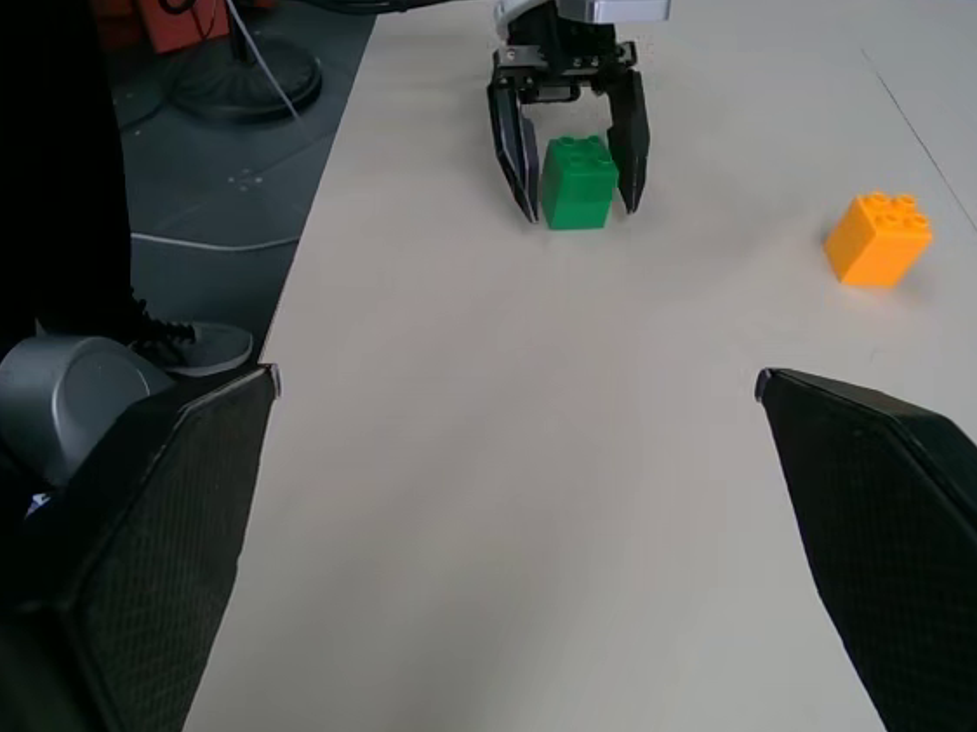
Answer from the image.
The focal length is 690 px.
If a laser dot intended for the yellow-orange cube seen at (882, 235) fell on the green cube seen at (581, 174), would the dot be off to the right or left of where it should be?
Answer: Left.
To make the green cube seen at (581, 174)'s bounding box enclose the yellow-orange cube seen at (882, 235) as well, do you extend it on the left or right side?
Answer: Right.
